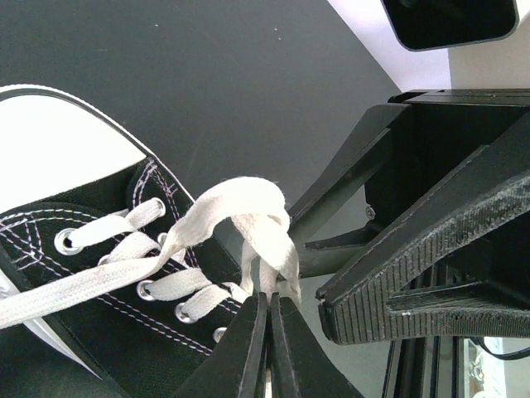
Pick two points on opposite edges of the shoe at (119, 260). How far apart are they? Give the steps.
Physical span ~ 9.1 cm
Edges: (76, 361), (162, 164)
Span in the image = sqrt((162 - 76)**2 + (361 - 164)**2) = 215 px
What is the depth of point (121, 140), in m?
0.152
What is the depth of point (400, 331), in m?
0.084
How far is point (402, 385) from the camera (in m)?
0.250
